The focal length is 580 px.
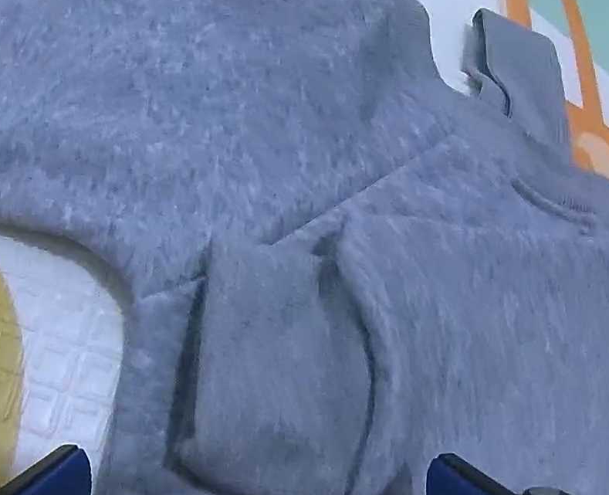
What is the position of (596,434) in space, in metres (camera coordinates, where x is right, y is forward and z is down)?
(0.142, 0.242, 0.084)

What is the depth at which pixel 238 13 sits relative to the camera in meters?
0.264

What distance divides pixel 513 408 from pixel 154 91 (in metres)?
0.204

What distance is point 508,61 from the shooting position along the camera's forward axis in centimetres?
32.7

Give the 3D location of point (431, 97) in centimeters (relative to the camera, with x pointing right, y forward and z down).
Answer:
(6.3, 27.6, -7.5)

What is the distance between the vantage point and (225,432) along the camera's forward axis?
6.88 inches

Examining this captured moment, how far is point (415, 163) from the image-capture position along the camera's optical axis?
0.844 ft

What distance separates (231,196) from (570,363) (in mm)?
173

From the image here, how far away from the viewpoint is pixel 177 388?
0.592 feet

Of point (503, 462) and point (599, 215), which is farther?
point (599, 215)

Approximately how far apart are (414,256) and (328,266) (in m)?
0.040

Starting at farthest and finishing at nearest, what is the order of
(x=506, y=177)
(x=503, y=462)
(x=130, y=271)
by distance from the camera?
(x=506, y=177), (x=503, y=462), (x=130, y=271)

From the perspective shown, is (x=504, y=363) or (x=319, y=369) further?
(x=504, y=363)

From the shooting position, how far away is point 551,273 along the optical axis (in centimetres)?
26.7

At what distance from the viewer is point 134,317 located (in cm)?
18.3

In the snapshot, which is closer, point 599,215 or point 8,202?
point 8,202

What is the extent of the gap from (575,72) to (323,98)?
0.259 m

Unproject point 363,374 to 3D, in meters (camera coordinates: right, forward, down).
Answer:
(0.022, 0.205, 0.046)

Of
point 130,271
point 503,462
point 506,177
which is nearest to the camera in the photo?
point 130,271

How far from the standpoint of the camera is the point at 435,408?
214mm

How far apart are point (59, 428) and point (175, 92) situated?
145mm

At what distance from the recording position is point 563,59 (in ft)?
1.304

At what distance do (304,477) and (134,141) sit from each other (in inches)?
5.58
